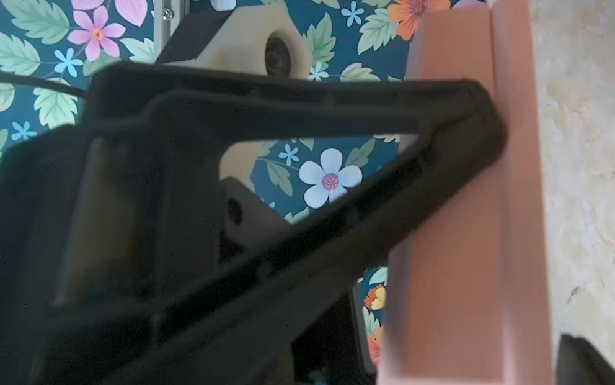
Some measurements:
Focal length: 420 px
Between pixel column 219, row 383 and pixel column 321, row 20, the one lying at greater depth is pixel column 321, row 20.
Looking through the camera, pixel column 567, row 310 is about 0.263 metres away.
The image puts pixel column 594, row 271 at a depth of 0.234 metres.
